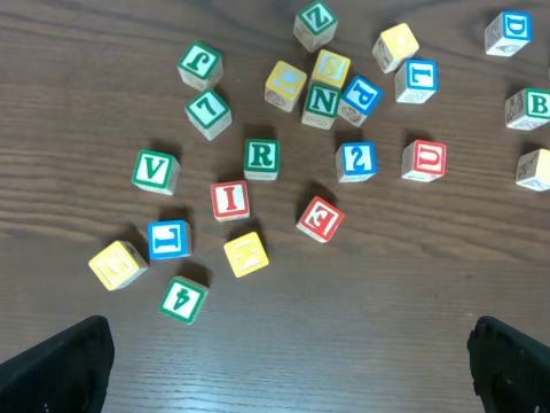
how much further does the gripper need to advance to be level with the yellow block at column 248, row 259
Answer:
19.2 cm
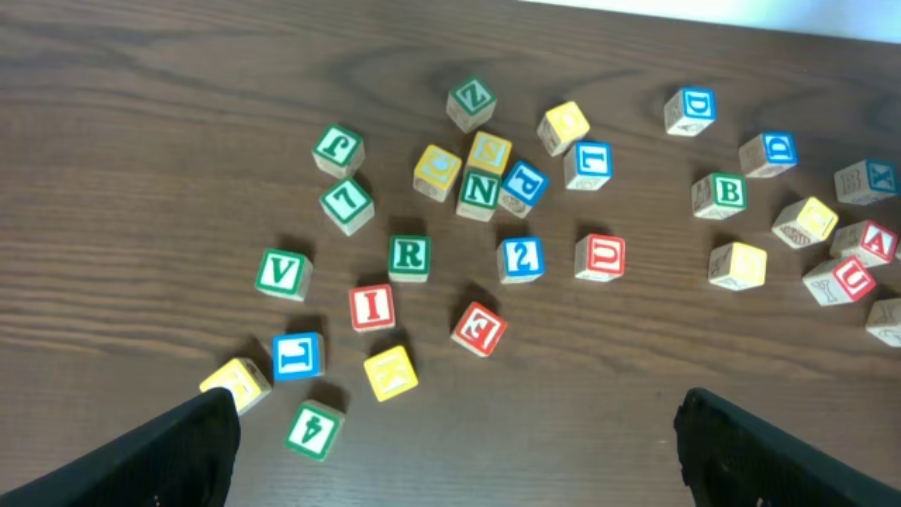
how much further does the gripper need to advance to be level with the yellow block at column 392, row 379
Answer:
17.8 cm
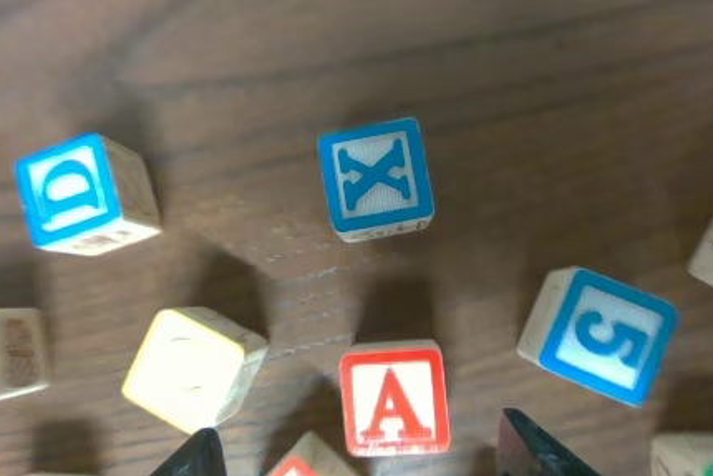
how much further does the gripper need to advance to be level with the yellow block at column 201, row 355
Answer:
6.4 cm
